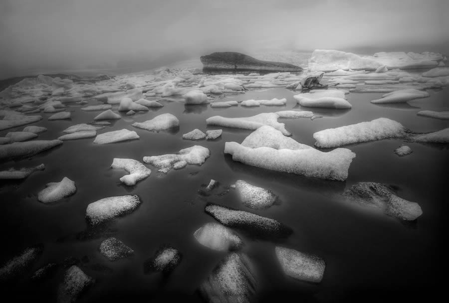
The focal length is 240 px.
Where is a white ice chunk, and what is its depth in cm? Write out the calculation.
Position in the image: (359, 133)
Endpoints: (316, 139), (403, 126)
Size in pixels = √((403 - 316)² + (139 - 126)²) = 88 px
Actual size ≈ 160.0 cm
Depth = focal length · actual size / size in pixels = 240 · 160.0 / 88 = 436.4 cm
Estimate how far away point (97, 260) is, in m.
3.049
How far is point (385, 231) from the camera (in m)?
3.102
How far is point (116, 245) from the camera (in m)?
3.122
